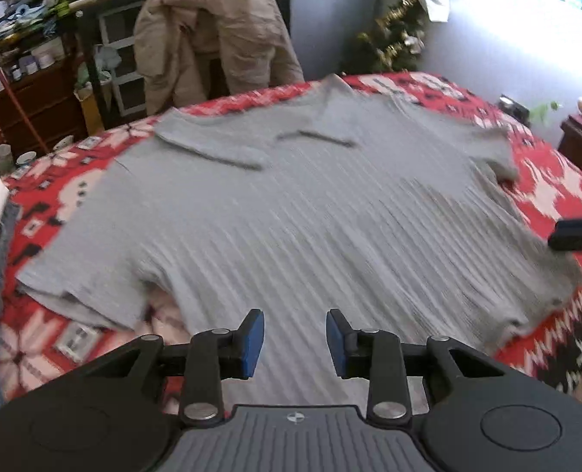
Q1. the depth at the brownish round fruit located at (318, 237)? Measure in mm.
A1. no brownish round fruit visible

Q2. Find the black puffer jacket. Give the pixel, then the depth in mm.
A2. not visible

Q3. is there a grey ribbed polo shirt here
Return a boolean.
A3. true

Q4. If you stretched a string from pixel (411, 54) straight to the red patterned blanket located at (555, 184), how long would it be? Measure in mm.
A4. 1275 mm

Q5. Tell me if pixel (187, 202) is nearer to the camera than 400 mm. Return a boolean.
A5. true

Q6. what depth is the beige jacket at
Measure in mm.
A6. 871 mm

Q7. I'm trying to figure out if pixel (274, 70) or pixel (478, 452) is closer to the camera. Which?
A7. pixel (478, 452)

